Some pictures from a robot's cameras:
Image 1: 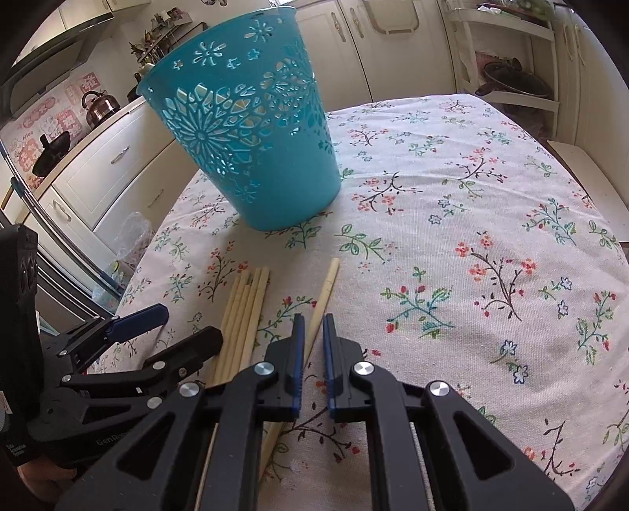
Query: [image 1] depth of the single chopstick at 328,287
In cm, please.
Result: 14.7 centimetres
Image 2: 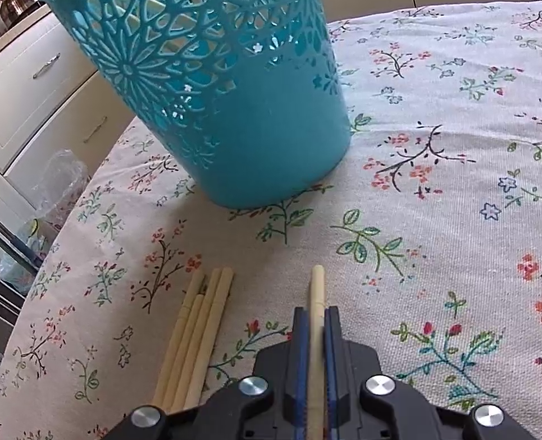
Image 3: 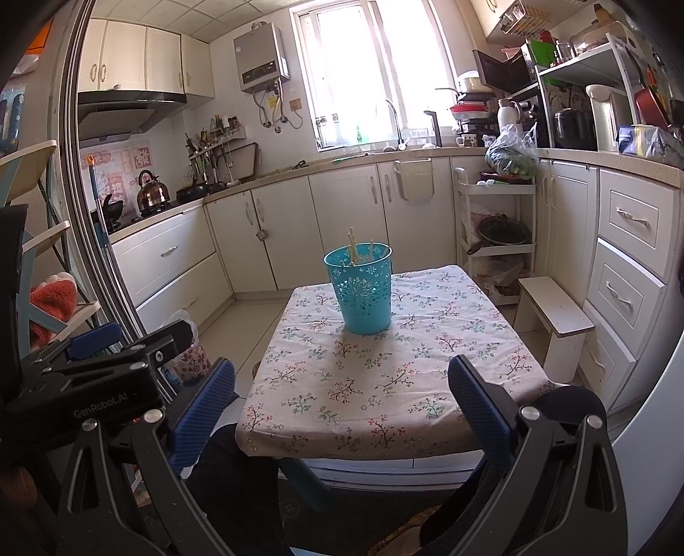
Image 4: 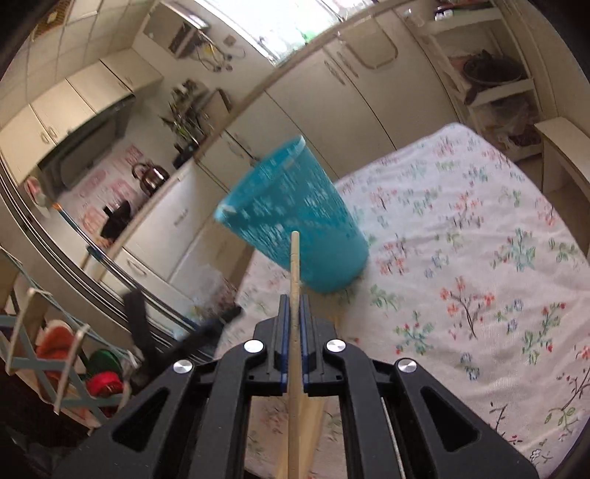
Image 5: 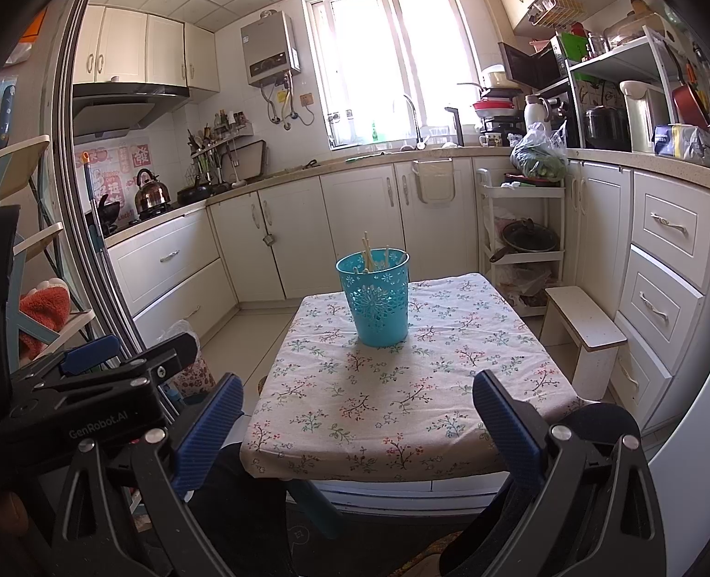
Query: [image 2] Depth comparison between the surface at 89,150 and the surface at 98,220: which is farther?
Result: the surface at 89,150
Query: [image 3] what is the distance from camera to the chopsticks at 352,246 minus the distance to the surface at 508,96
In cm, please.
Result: -49.5 centimetres
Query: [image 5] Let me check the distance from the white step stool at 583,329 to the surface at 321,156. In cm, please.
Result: 178.6 centimetres
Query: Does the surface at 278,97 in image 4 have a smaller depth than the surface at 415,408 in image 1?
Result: nope
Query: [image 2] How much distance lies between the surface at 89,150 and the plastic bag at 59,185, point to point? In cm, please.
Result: 34.7 centimetres
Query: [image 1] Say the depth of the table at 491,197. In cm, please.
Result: 14.1 centimetres
